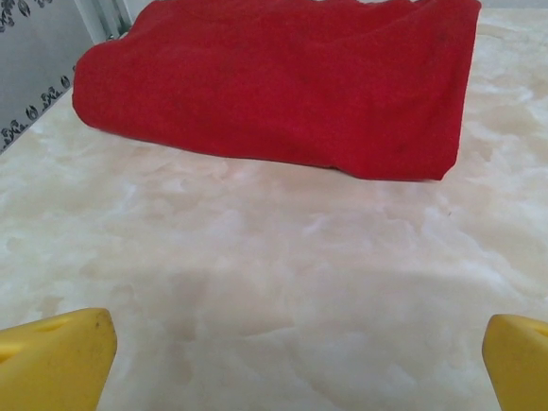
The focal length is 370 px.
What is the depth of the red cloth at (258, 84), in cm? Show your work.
Physical size: about 24.0 cm
Edges: (74, 84), (466, 84)
Size in the image = 466 - 74 = 392 px
Distance = focal length * physical size / size in the image = 370 * 24.0 / 392 = 22.7 cm
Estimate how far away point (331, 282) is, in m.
0.176
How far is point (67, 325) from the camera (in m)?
0.080
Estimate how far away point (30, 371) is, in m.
0.067
